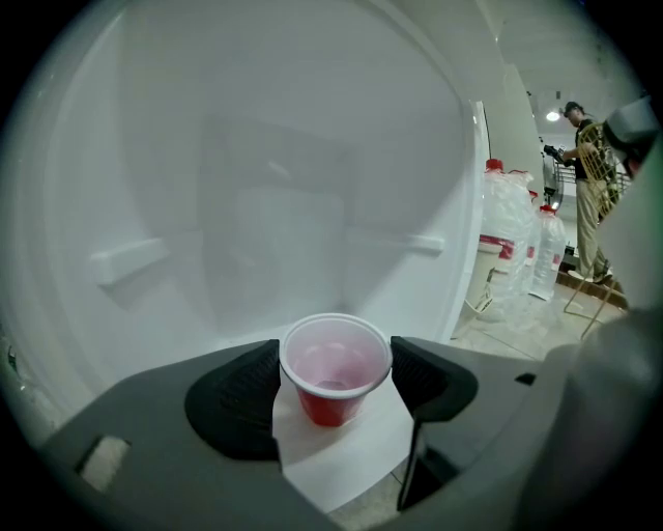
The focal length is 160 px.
<question>How far does the spot at (305,276) lie from the point of view of this shot? Answer in cm. Use a full sentence.</question>
<answer>By my estimate, the spot at (305,276) is 21.7 cm from the camera.</answer>
<question>Camera-to-spot at (443,324) range? Answer in cm. Use a full sentence.</question>
<answer>The spot at (443,324) appears at a camera distance of 15.1 cm.</answer>
<question>Please verify whether the lens is less than 28 cm from the spot at (203,219).</question>
<answer>Yes.</answer>
<question>Guess how far the spot at (196,259) is from the lens. Answer in cm. Use a full sentence.</question>
<answer>From the viewpoint of this photo, the spot at (196,259) is 13.3 cm away.</answer>
<question>For this image, is the spot at (286,309) less than 10 cm away from the camera?</question>
<answer>No.</answer>
<question>So is the spot at (418,250) further from the camera than 20 cm, would you say?</question>
<answer>No.</answer>
